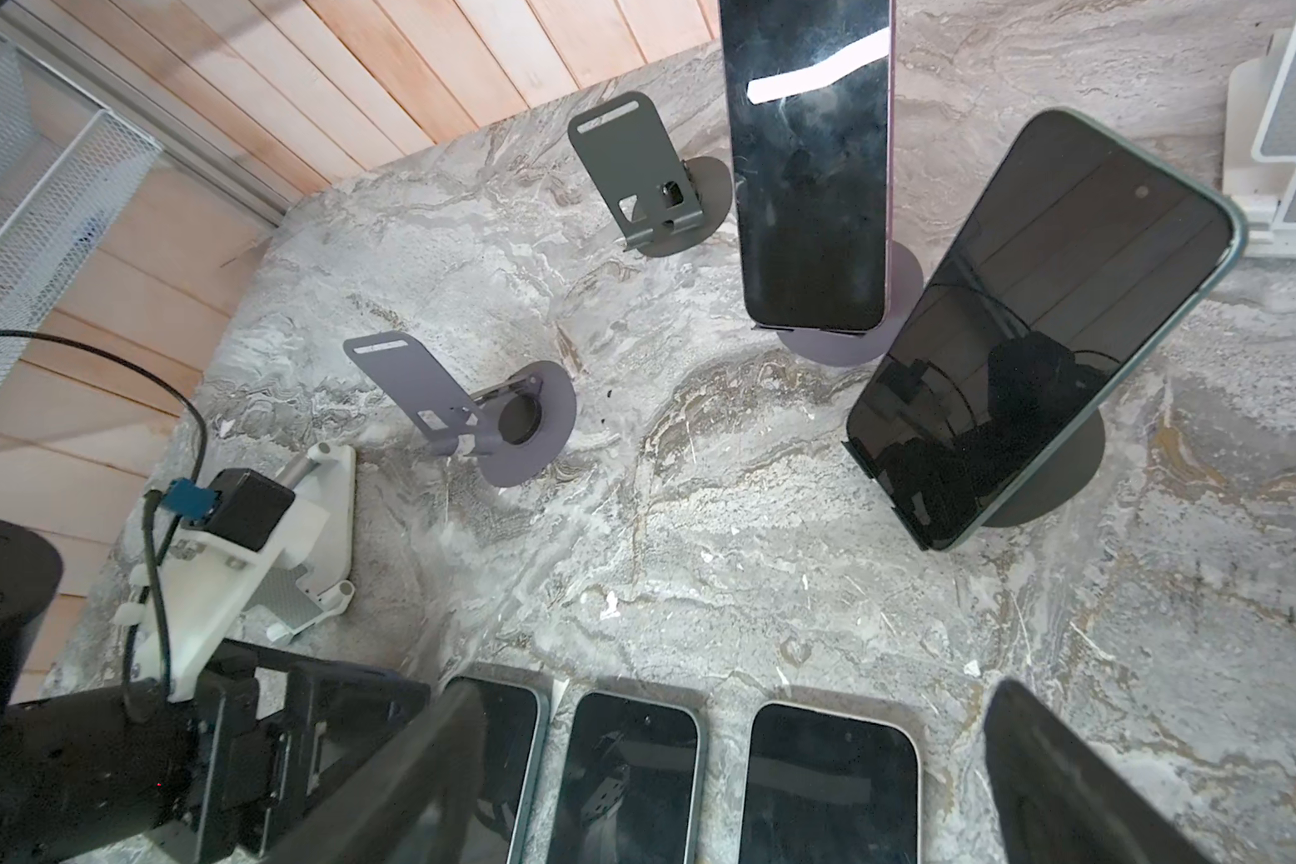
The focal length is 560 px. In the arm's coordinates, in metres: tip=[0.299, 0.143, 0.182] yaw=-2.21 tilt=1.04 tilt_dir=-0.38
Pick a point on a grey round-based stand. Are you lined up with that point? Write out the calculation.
Grey round-based stand: pixel (1067, 471)
Going straight down, the gripper lands at: (888, 719)
Error right in the image ≈ 0.088 m
Error up in the image ≈ 0.086 m
Image right, in the arm's axes = (cos(yaw), sin(yaw)) = (cos(-2.21), sin(-2.21)) = (-0.597, -0.803)
Image up, in the arm's axes = (-sin(yaw), cos(yaw)) = (0.803, -0.597)
Move = error right * image right + error up * image up = 0.088 * (-0.597, -0.803) + 0.086 * (0.803, -0.597) = (0.017, -0.122) m
Target = tip + move = (0.299, 0.143) + (0.017, -0.122) = (0.316, 0.021) m
Distance to move = sqrt(0.017^2 + (-0.122)^2) = 0.123 m
Lined up (within 0.02 m)? 0.123 >= 0.02, so no
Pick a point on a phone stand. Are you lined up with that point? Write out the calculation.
Phone stand: pixel (667, 201)
Going straight down, the gripper lands at: (888, 719)
Error right in the image ≈ -0.096 m
Error up in the image ≈ 0.282 m
Image right, in the arm's axes = (cos(yaw), sin(yaw)) = (cos(-2.21), sin(-2.21)) = (-0.597, -0.803)
Image up, in the arm's axes = (-sin(yaw), cos(yaw)) = (0.803, -0.597)
Move = error right * image right + error up * image up = -0.096 * (-0.597, -0.803) + 0.282 * (0.803, -0.597) = (0.284, -0.091) m
Target = tip + move = (0.299, 0.143) + (0.284, -0.091) = (0.583, 0.052) m
Distance to move = sqrt(0.284^2 + (-0.091)^2) = 0.298 m
Lined up (within 0.02 m)? 0.298 >= 0.02, so no
